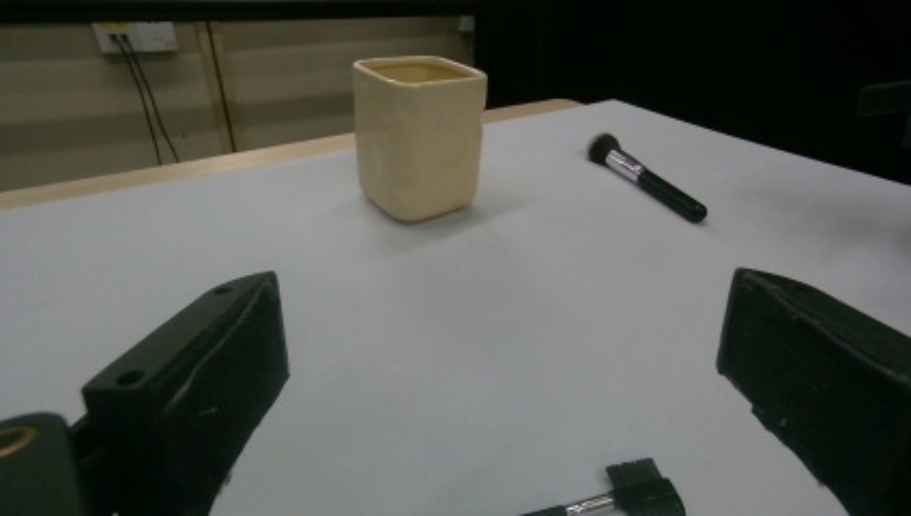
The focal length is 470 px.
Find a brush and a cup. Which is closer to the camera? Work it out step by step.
Brush: pixel (604, 153), depth: about 49.3 cm
Cup: pixel (420, 91), depth: about 30.8 cm
Compare the depths: 30.8 < 49.3
Answer: cup
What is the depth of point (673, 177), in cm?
48.5
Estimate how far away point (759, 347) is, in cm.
8.0
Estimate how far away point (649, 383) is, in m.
0.244
